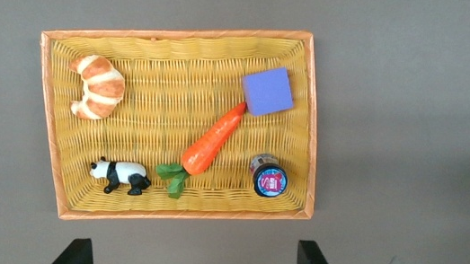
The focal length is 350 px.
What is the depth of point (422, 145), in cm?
59.1
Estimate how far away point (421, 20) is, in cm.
56.3
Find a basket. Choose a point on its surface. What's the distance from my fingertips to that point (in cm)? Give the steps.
Where the fingertips would meet: at (194, 261), depth ≈ 16.4 cm
Basket: at (182, 75), depth ≈ 56.7 cm
Forward = object depth - fingertip depth = 56.7 - 16.4 = 40.3 cm
Right of the fingertips ≈ -4.5 cm
Down from the fingertips ≈ -15.0 cm
Total distance = √(forward² + right² + down²) = √(40.3² + (-4.5)² + (-15.0)²) = 43.2 cm
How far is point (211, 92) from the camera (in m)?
0.571
